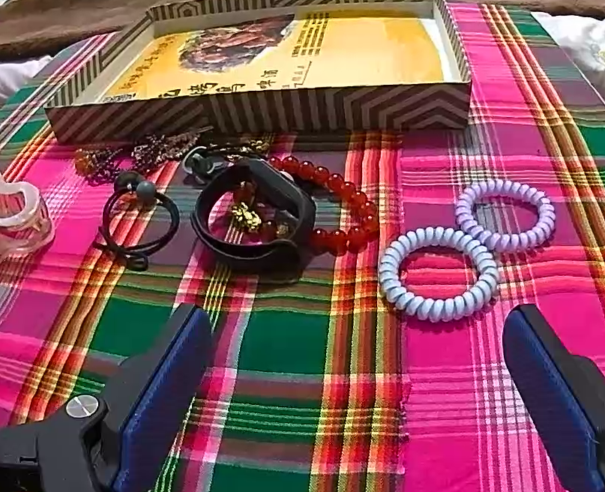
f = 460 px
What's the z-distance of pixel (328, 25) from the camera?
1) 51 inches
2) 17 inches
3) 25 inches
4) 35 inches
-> 2)
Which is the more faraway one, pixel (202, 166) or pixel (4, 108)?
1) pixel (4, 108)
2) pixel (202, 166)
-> 1)
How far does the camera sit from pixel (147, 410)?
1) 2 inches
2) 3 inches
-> 2)
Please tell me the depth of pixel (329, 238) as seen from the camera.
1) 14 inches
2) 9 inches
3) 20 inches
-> 2)
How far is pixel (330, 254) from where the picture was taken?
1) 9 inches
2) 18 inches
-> 1)
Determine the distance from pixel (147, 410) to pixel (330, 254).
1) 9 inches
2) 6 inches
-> 2)
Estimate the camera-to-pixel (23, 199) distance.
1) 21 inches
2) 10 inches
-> 2)
